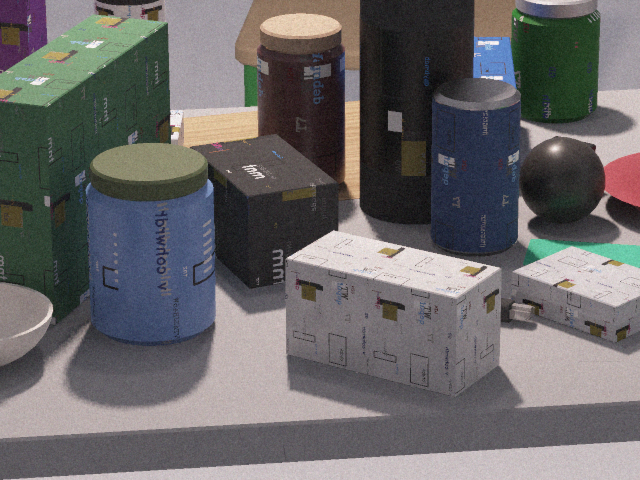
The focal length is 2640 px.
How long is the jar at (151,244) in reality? 0.14 metres
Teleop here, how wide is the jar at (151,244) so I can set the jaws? 0.09 metres
